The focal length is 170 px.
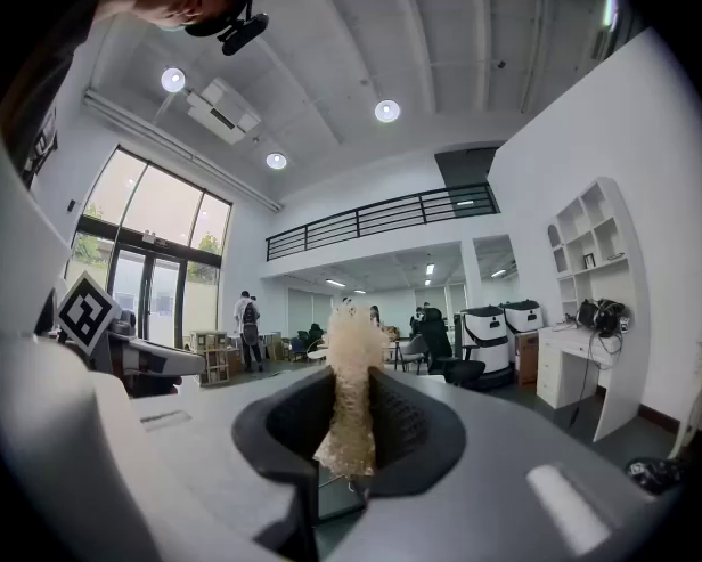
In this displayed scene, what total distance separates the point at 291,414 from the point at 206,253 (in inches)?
201.35

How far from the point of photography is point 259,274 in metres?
4.753

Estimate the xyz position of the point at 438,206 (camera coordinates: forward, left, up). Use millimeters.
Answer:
(3470, -1972, 1687)

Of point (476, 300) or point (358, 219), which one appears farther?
point (358, 219)

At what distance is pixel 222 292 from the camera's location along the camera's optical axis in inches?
144.99

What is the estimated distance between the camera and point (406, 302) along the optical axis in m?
6.151

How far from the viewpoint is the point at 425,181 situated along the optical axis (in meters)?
3.635

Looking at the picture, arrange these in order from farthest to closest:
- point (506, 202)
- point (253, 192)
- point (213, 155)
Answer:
1. point (253, 192)
2. point (213, 155)
3. point (506, 202)

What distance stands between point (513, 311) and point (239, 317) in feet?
17.835

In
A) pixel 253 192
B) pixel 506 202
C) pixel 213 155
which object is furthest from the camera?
pixel 253 192

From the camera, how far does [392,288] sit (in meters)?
6.389

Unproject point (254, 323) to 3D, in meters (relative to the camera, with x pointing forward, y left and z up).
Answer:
(3.670, 2.255, -0.985)

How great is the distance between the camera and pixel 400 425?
6.6cm

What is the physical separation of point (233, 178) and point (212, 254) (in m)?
2.117

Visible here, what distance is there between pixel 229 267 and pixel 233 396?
5003mm

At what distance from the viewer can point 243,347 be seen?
3.414 metres

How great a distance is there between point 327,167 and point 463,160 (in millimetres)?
3809

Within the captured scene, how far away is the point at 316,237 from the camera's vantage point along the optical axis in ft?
14.735

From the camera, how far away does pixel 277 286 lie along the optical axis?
5.343 meters

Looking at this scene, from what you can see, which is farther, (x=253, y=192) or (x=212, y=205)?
(x=253, y=192)

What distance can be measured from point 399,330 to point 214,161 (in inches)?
309.93

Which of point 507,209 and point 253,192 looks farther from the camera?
point 253,192

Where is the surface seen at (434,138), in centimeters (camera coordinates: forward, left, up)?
(336.5, -211.6, 364.1)
